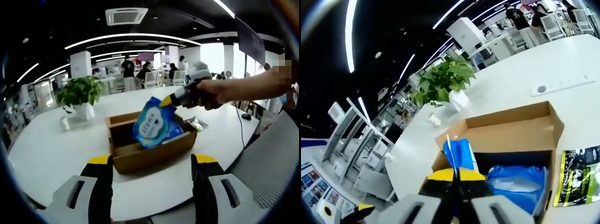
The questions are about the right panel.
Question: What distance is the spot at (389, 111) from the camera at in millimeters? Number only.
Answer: 5820

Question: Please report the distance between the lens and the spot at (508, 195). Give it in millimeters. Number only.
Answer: 127

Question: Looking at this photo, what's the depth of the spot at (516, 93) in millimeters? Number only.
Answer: 394

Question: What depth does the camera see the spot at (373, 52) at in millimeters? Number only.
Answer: 2221

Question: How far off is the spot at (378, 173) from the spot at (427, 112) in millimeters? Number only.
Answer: 1065

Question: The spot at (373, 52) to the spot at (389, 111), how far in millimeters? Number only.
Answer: 4196

